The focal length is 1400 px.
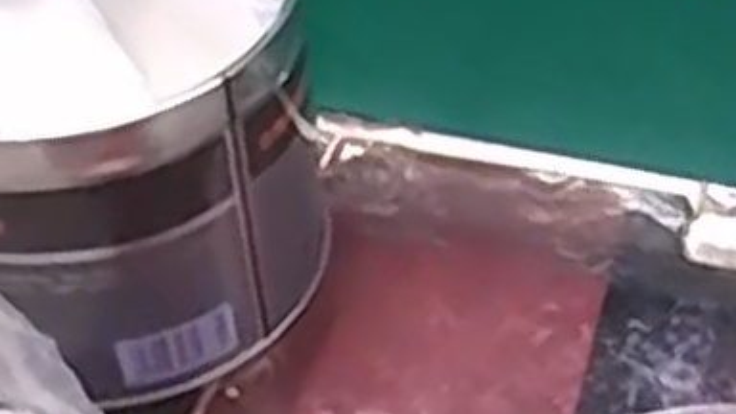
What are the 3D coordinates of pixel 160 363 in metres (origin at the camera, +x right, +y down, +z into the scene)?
(-0.058, 0.043, 0.392)

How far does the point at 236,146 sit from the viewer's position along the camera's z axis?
14.21 inches

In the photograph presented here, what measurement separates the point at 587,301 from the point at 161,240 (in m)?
0.132

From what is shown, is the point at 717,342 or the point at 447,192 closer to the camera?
the point at 717,342

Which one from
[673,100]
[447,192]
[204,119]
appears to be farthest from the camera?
[673,100]

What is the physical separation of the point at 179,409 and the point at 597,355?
12.1cm

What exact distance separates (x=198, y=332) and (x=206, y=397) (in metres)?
0.021

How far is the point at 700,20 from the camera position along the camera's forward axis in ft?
3.606

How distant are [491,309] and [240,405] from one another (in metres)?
0.080

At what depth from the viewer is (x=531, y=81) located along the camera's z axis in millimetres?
1172

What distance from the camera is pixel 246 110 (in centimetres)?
35.7

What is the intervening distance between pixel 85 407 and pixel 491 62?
2.781ft

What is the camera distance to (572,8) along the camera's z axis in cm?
112.9

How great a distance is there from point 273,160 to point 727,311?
5.69 inches

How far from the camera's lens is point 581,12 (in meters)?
1.127

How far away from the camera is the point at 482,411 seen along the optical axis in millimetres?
394

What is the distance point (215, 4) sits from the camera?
42.5 centimetres

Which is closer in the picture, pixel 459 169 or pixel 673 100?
pixel 459 169

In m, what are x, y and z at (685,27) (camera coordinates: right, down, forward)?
(0.254, -0.143, 1.105)

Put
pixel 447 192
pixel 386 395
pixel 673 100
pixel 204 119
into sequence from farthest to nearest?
pixel 673 100
pixel 447 192
pixel 386 395
pixel 204 119

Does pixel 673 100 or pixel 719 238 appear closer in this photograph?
pixel 719 238

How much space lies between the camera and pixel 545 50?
3.776ft

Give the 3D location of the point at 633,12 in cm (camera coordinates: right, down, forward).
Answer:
(21.5, -15.7, 111.8)
